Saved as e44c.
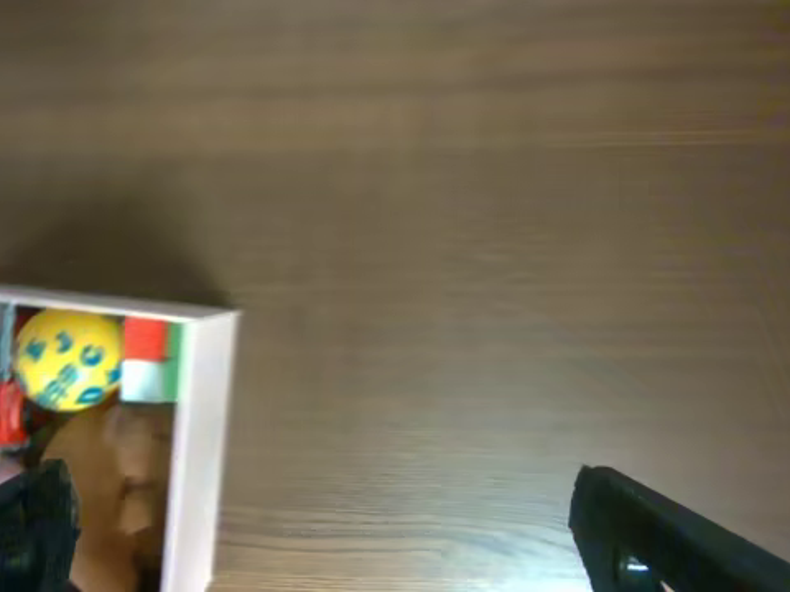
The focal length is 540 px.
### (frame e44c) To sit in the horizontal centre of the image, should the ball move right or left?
right

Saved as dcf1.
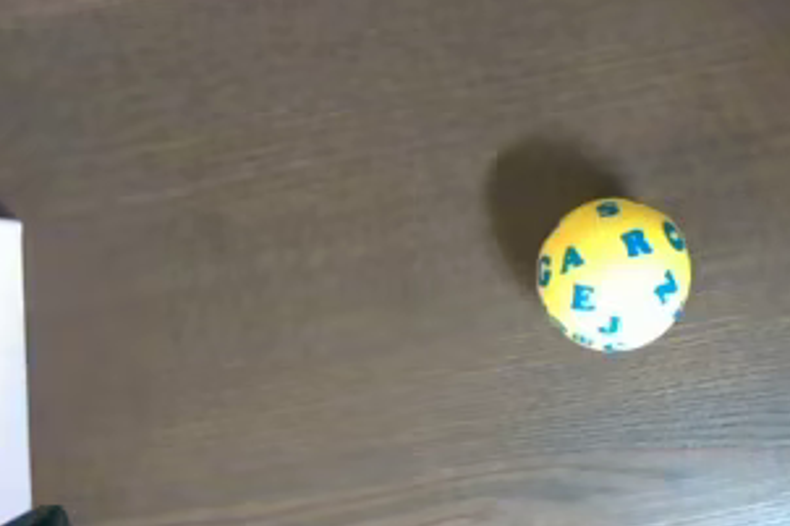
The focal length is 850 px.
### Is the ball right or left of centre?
right

